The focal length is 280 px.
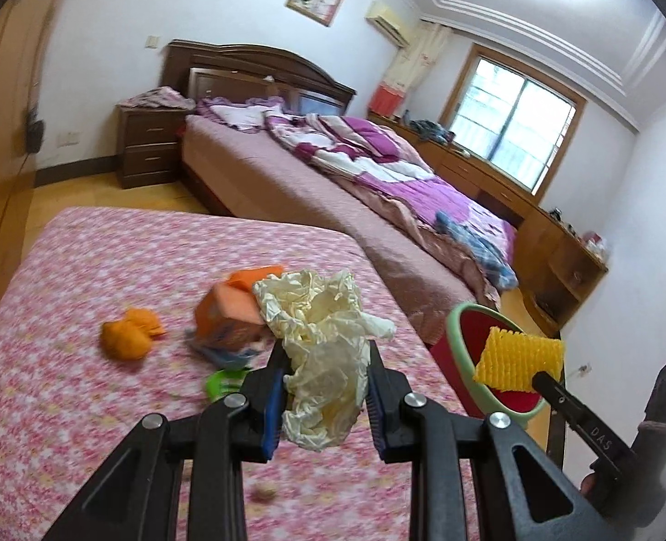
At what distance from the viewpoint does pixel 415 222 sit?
3.080 feet

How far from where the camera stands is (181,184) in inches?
63.56

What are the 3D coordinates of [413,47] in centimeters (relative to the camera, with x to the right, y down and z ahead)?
(104.4, -285.5, 266.5)

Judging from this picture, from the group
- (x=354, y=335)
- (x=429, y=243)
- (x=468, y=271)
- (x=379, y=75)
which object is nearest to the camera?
(x=354, y=335)

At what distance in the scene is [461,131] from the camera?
10.213ft

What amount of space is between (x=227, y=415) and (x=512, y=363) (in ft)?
0.769

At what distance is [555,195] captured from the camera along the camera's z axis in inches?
94.54

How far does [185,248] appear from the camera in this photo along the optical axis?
35.7 cm

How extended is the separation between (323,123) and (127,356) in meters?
1.886

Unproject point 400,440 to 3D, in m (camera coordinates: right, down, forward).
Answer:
(0.019, 0.047, 0.066)

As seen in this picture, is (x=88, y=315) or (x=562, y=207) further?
(x=562, y=207)

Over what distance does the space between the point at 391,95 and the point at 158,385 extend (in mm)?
3753

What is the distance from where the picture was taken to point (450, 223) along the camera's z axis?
2.910 feet

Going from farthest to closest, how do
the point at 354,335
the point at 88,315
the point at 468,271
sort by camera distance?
the point at 468,271 > the point at 88,315 > the point at 354,335

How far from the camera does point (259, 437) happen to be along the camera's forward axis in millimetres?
66

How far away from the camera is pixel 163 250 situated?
0.335 m

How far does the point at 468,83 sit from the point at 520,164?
4.068 ft

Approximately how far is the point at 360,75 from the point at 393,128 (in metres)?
0.784

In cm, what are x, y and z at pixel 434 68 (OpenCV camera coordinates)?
(133.6, -266.2, 283.4)

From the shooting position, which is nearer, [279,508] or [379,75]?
[279,508]

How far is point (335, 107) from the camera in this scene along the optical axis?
268.9 cm

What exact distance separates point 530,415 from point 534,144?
3.552 m

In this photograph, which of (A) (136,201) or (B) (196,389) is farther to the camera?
(A) (136,201)
